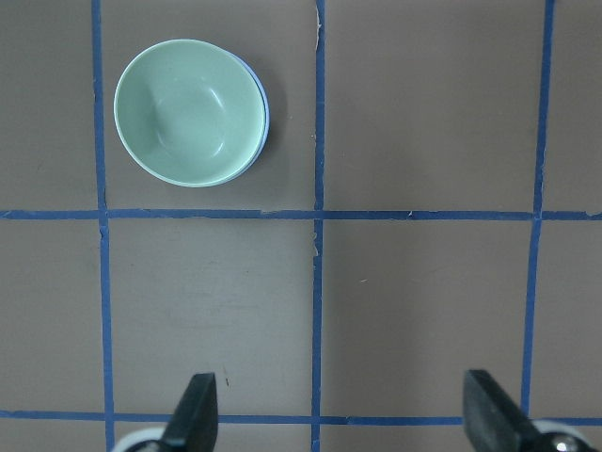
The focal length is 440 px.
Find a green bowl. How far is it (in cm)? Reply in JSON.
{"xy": [184, 114], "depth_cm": 46.1}
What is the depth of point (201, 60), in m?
0.43
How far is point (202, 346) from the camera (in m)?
0.50
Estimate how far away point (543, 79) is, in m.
0.47
